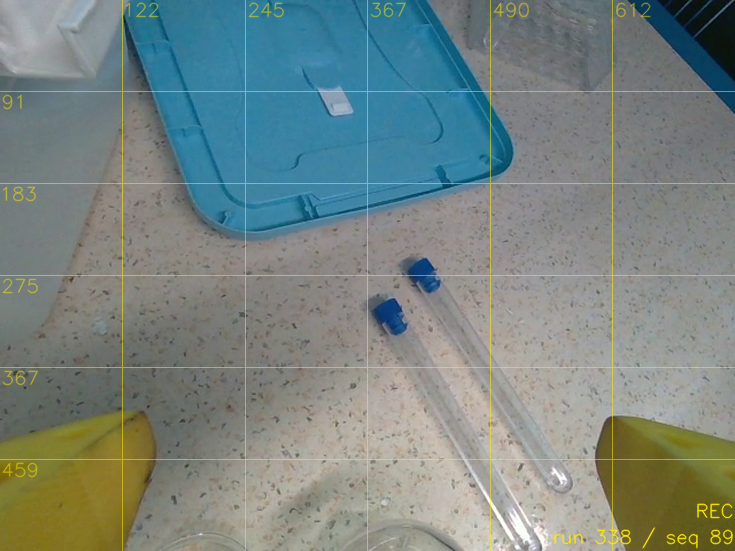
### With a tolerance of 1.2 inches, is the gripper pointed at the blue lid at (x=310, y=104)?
No.

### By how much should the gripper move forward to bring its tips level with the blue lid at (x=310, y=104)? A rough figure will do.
11 inches.

